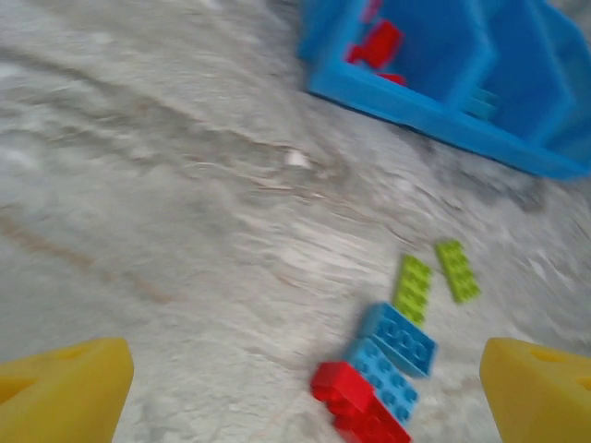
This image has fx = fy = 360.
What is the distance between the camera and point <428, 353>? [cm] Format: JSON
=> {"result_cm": 30.1}
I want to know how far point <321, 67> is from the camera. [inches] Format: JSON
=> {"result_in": 12.4}
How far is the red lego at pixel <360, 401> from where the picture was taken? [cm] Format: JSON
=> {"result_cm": 24.1}
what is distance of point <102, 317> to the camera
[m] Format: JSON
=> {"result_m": 0.211}
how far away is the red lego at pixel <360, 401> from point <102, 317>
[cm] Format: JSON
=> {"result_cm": 17.2}
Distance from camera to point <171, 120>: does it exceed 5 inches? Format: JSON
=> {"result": true}
